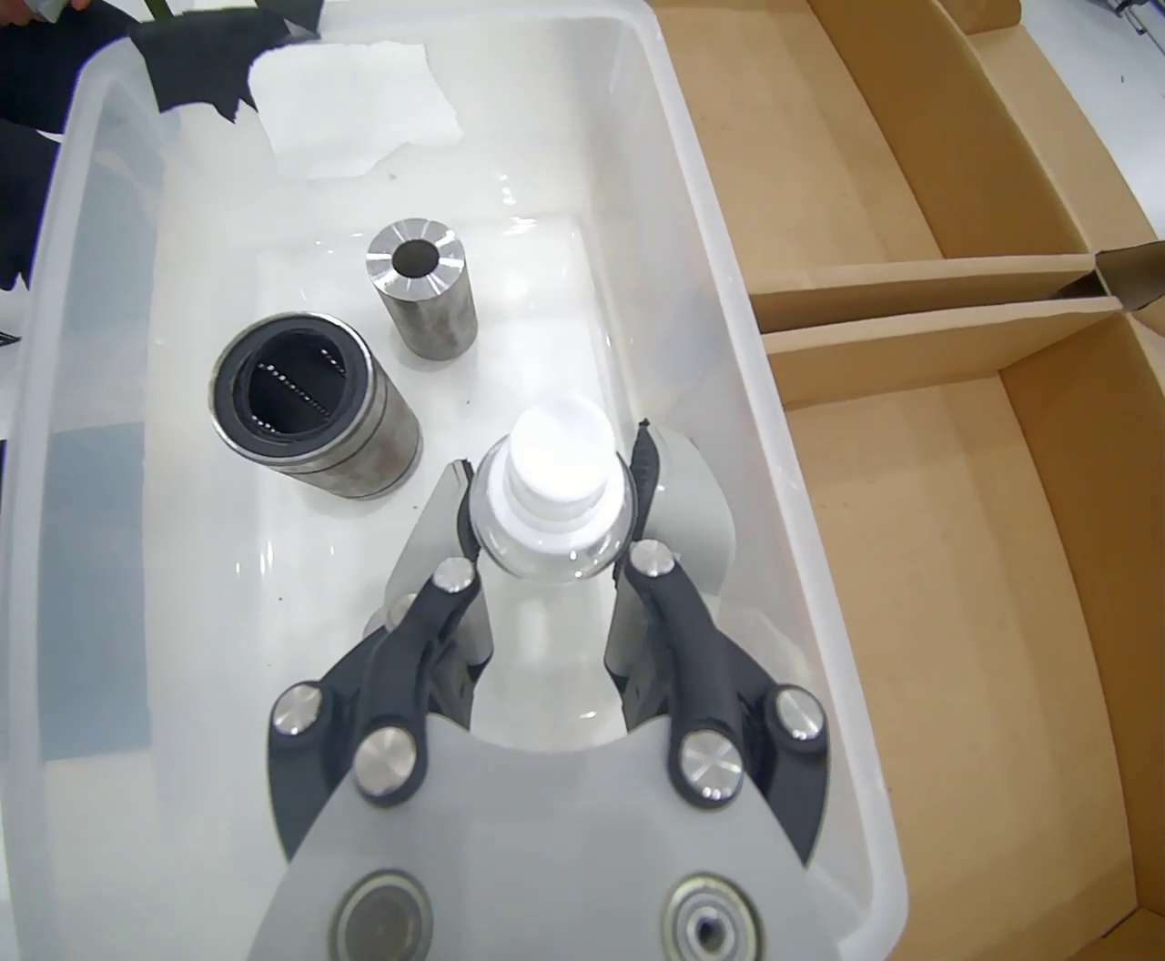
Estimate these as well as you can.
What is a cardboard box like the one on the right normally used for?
Storing or shipping items
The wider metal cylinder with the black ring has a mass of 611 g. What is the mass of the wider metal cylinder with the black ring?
The wider metal cylinder with the black ring has a mass of 611 g.
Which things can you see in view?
I can see a translucent plastic bin, two metal cylinders, a clear bottle with a white top, torn black and white pieces, cardboard boxes and my gripper.
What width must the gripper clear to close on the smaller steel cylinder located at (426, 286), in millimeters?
37
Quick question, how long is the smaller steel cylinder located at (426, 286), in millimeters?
59
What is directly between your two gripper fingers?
A clear bottle with a white cap is between the gripper fingers.
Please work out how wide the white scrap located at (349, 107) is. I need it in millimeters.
47
